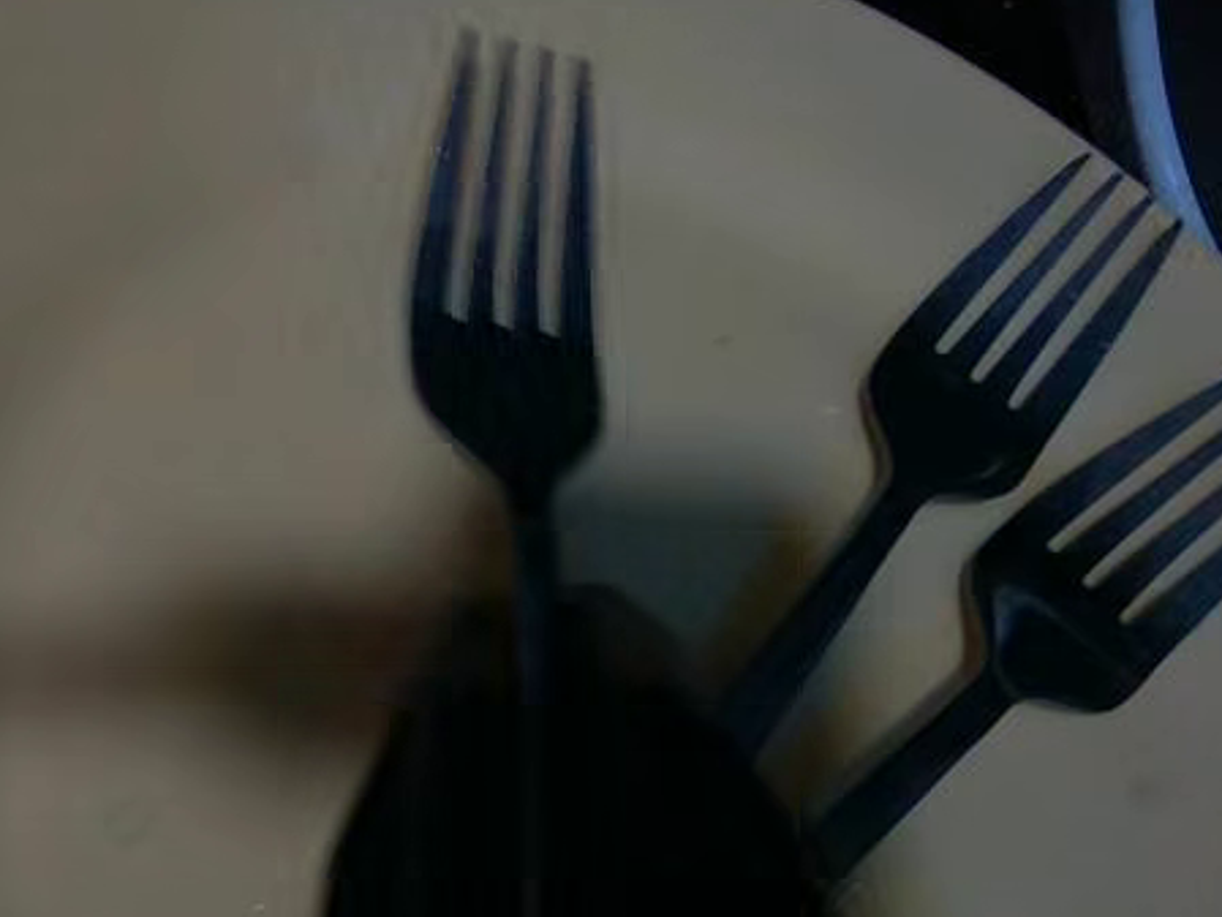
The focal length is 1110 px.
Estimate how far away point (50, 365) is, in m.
0.12
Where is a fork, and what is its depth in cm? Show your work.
Position in the image: (1060, 638)
Edge pixels: (975, 557), (1121, 703)
Size in the image = √((1121 − 975)² + (703 − 557)²) = 206 px
True size ≈ 2.2 cm
Distance from the camera = focal length × true size / size in the image = 1110 × 2.2 / 206 = 11.9 cm
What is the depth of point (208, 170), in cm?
11.7
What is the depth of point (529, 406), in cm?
11.7
